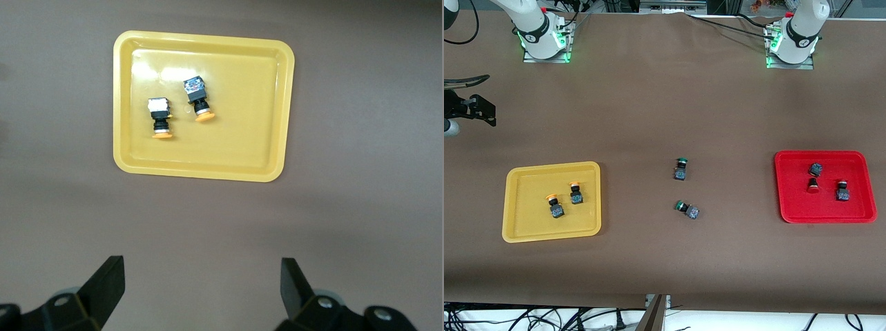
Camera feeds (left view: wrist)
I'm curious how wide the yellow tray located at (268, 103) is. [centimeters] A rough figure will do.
34 cm
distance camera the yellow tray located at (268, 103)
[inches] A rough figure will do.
21 in
